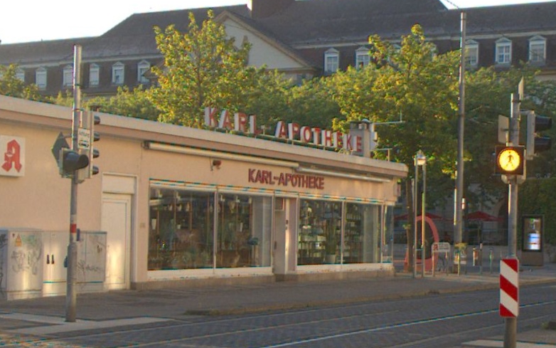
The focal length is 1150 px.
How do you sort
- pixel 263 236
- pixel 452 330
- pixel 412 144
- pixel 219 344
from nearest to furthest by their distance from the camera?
pixel 219 344 → pixel 452 330 → pixel 263 236 → pixel 412 144

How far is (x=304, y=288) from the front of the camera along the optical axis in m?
29.7

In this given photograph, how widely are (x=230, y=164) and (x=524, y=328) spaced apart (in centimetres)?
1618

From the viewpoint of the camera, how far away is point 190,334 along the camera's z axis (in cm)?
1610

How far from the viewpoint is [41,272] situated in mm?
24559

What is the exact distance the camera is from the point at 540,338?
15715 millimetres

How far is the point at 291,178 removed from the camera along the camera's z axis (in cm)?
3569

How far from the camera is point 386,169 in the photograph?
4147 centimetres

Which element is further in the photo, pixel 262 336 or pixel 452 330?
pixel 452 330

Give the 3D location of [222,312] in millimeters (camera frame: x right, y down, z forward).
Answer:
(-1001, 2401, 20887)

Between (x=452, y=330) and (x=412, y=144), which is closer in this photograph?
(x=452, y=330)

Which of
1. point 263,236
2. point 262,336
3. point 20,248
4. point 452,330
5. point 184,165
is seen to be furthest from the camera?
point 263,236

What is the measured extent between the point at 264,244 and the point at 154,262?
18.2 feet

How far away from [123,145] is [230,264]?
600 centimetres

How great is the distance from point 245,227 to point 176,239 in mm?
4438

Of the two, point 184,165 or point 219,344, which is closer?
point 219,344

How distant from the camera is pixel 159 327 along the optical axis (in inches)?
680

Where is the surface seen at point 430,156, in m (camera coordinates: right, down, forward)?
(6.70, -0.74, 50.27)

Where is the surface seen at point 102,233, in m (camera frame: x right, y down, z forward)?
(-4.05, 1.31, 26.61)

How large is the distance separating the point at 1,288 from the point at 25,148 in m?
2.95

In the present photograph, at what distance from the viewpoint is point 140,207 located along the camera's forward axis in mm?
28652

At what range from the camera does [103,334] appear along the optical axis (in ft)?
52.1

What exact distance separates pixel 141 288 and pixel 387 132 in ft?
74.3
